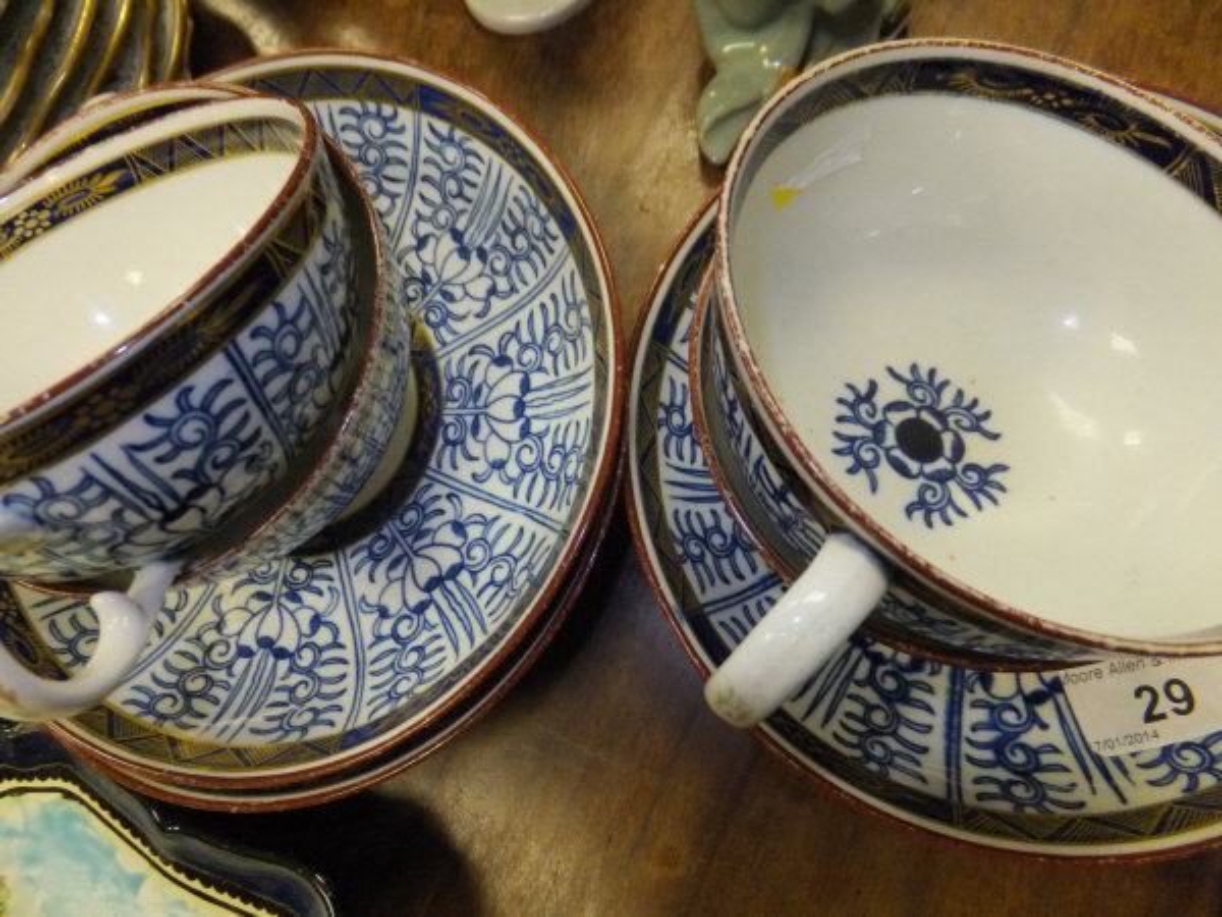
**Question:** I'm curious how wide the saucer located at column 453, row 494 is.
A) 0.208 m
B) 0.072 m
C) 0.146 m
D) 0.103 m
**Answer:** C)

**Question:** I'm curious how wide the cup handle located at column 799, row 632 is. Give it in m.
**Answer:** 0.011 m

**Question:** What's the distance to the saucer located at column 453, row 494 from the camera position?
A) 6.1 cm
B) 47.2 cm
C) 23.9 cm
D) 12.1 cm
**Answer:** C)

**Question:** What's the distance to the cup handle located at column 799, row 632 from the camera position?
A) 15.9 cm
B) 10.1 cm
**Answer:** A)

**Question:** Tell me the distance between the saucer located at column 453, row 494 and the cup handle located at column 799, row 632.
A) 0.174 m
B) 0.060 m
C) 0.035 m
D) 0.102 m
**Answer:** D)

